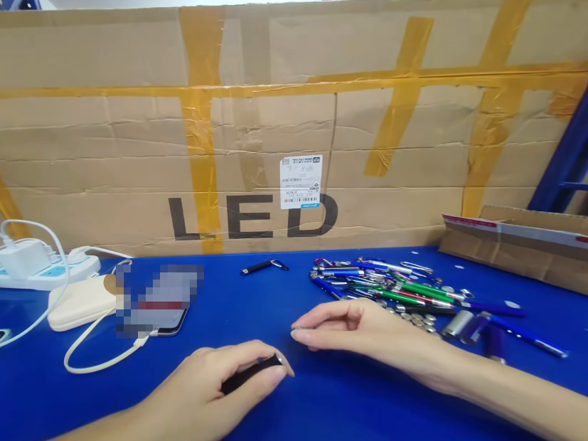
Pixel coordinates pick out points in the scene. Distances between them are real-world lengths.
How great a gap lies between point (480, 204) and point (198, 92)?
622mm

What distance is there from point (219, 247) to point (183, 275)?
0.380ft

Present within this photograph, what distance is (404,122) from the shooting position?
0.428 metres

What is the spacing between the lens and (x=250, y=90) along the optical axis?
34.2 cm

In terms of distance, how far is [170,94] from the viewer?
0.304 m

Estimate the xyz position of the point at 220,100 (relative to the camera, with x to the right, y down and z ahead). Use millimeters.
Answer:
(-116, -254, 331)

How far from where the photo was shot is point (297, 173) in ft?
1.387

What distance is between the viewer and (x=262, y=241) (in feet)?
1.562

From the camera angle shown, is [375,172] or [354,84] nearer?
[354,84]

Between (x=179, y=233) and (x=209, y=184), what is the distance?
0.493 feet

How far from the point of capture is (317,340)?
0.205 m

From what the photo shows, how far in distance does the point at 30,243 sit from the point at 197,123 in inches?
14.72

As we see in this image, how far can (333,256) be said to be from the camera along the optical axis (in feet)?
1.574

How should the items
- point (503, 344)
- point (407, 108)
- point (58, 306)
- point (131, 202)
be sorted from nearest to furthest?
point (58, 306) → point (503, 344) → point (131, 202) → point (407, 108)

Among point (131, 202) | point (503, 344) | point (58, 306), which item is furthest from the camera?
point (131, 202)

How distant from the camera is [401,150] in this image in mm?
457

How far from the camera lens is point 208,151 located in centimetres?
35.6

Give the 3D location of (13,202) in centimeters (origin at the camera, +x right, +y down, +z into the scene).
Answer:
(-51.0, -4.0, 29.2)

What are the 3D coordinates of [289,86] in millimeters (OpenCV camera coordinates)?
(-9, -284, 358)

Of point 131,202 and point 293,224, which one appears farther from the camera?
point 293,224

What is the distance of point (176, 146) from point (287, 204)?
0.804 ft

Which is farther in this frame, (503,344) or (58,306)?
(503,344)

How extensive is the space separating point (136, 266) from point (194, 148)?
0.966 feet
